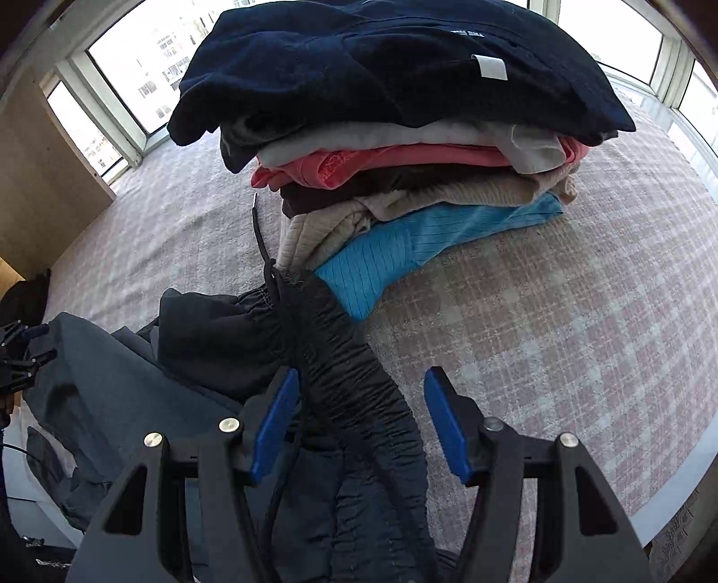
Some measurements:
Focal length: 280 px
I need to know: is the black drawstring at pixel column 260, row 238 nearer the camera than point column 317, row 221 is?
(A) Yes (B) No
(B)
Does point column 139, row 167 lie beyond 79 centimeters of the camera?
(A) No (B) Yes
(A)
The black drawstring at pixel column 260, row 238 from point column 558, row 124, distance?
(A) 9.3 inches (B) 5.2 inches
(A)
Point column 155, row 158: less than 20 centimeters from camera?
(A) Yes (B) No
(B)
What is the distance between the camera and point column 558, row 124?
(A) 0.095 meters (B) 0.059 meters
(A)
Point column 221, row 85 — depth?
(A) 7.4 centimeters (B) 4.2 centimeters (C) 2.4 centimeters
(A)
